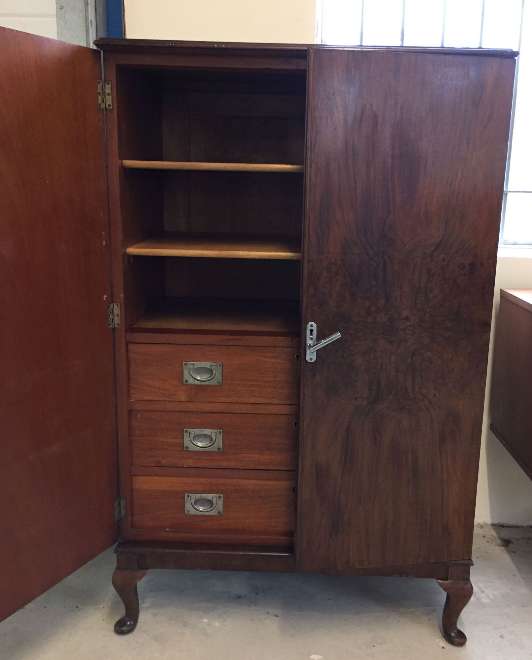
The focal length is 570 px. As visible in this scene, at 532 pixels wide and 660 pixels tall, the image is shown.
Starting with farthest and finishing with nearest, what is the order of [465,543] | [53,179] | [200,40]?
[200,40] → [465,543] → [53,179]

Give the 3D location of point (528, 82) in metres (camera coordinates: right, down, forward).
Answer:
(1.05, -0.99, 2.27)

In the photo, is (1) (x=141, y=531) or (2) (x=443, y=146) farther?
(1) (x=141, y=531)

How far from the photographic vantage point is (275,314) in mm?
2002

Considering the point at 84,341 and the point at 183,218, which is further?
the point at 183,218

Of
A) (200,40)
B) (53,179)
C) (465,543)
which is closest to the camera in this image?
(53,179)

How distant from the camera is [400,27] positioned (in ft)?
7.29

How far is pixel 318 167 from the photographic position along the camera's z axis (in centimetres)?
152

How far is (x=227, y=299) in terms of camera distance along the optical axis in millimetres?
2250

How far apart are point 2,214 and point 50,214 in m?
0.13

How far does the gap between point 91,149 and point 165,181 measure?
0.63 metres

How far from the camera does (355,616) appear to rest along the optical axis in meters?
1.96

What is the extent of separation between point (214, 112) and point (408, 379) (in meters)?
1.24

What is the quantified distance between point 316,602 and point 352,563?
1.23 feet

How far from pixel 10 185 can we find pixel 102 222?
0.30 metres

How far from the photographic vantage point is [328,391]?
1.66 metres

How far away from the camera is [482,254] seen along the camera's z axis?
1.57 m

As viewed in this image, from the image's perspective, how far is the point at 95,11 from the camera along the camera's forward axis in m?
2.05

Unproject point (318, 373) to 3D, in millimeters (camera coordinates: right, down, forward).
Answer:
(153, 125, 1648)

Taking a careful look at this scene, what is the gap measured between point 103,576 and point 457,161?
1898mm

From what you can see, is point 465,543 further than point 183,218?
No

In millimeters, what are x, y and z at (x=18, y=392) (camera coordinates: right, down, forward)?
(-652, 164, 1489)

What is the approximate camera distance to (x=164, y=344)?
175 cm
